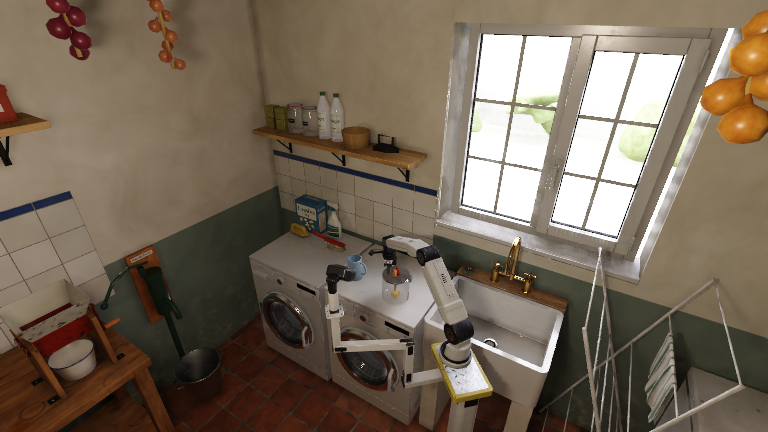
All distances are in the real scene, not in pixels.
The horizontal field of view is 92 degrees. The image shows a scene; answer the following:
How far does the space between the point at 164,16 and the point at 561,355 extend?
2553 millimetres

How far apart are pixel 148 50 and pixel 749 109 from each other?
2325 mm

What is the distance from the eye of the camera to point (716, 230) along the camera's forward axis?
152.3 cm

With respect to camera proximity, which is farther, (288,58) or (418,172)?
(288,58)

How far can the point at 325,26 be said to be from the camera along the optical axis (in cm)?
210.9

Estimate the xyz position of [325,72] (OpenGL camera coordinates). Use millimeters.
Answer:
(-354, 869, -2239)

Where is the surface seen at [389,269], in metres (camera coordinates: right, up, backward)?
(0.028, -0.277, -1.916)

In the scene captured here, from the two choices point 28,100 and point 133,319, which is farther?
point 133,319

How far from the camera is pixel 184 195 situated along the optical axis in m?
2.28

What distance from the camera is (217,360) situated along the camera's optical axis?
251.2 cm

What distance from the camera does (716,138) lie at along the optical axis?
1.41m

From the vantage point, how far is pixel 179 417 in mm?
2344

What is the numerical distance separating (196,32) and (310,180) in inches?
43.99

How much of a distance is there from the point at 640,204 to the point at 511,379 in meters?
1.02

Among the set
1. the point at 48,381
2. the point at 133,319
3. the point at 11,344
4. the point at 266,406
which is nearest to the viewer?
the point at 48,381

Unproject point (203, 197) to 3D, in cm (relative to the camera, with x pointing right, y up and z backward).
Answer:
(-117.0, 12.0, -239.7)

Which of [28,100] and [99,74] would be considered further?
[99,74]

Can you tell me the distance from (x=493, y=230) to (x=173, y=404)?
2335 mm

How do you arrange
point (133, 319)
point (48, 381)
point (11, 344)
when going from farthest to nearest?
1. point (133, 319)
2. point (11, 344)
3. point (48, 381)

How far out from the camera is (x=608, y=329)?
189.1cm

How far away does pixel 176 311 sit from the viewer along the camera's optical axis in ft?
7.16

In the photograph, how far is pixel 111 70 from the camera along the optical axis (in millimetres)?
1790

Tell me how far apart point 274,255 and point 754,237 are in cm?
240.2
